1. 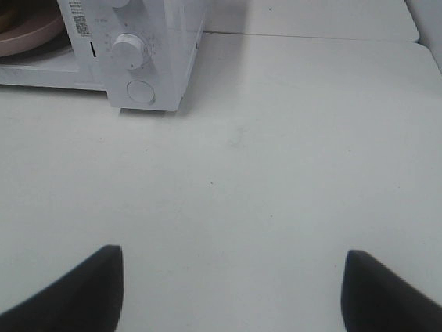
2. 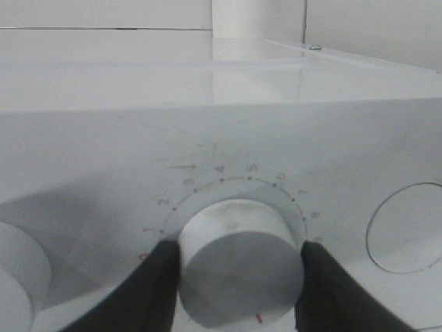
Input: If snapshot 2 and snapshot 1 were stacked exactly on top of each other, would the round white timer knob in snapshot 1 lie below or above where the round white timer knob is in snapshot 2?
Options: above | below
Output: above
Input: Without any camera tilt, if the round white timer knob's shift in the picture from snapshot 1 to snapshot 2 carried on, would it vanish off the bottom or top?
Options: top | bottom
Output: bottom
